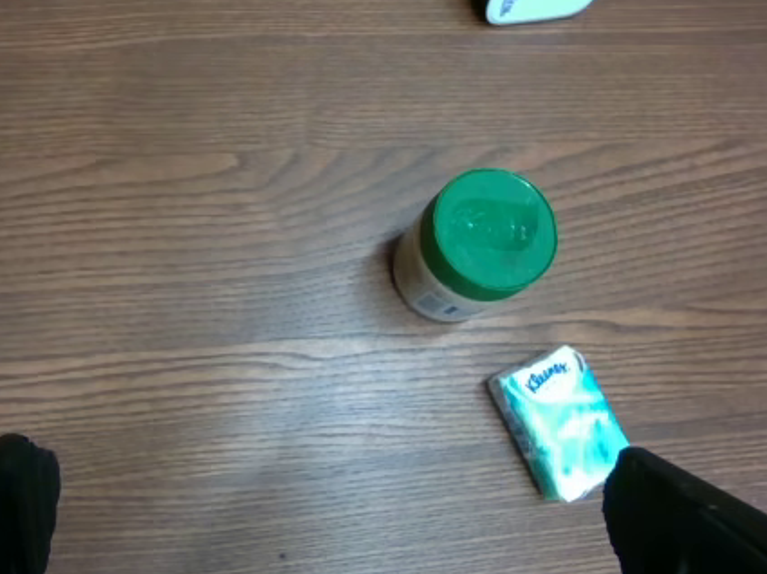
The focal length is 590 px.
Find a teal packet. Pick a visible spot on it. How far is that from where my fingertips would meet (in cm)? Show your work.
Where the fingertips would meet: pixel (322, 471), depth ≈ 9.5 cm
Teal packet: pixel (569, 435), depth ≈ 32.3 cm
Ahead = object depth - fingertip depth = 32.3 - 9.5 = 22.8 cm
Right of the fingertips ≈ 13.5 cm
Down from the fingertips ≈ 6.2 cm
Total distance = √(ahead² + right² + down²) = √(22.8² + 13.5² + 6.2²) = 27.2 cm
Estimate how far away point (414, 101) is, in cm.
40.4
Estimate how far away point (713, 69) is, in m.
0.45
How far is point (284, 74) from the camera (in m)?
0.40
